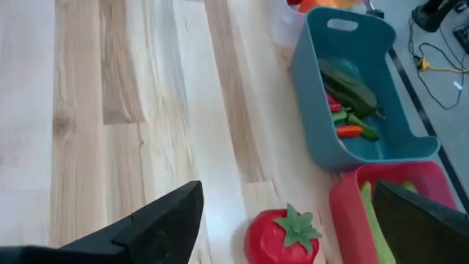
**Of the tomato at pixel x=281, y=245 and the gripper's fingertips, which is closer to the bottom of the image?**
The tomato at pixel x=281, y=245

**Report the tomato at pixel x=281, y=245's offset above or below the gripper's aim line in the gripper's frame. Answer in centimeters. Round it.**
Down: 10 centimeters

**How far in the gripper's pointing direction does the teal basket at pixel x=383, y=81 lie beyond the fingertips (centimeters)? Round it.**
About 29 centimeters

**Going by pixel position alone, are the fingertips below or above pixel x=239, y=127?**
Below

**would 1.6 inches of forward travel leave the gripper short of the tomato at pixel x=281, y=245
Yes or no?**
Yes

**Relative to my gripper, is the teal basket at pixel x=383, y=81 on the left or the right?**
Right

